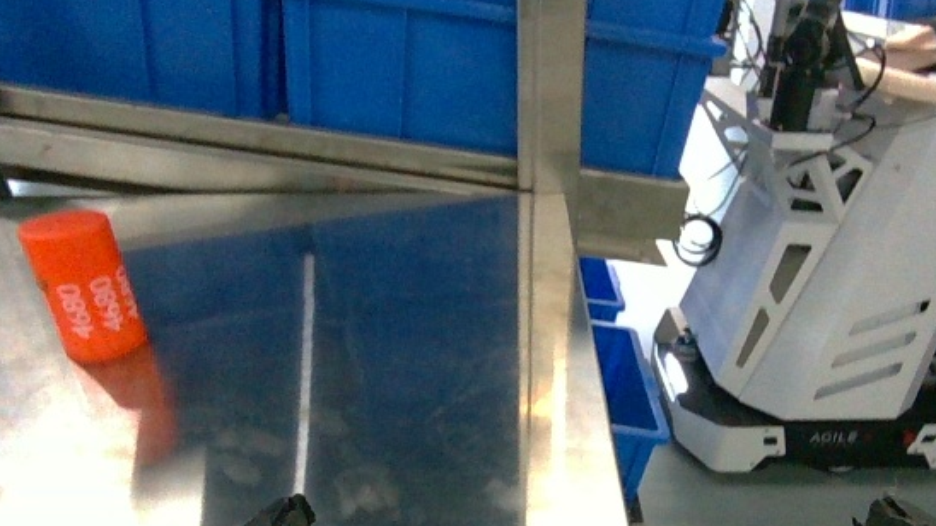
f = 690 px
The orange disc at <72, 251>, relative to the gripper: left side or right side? left
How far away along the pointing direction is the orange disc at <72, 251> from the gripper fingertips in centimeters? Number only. 29.0
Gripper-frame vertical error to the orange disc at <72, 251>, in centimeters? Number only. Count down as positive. 7.1
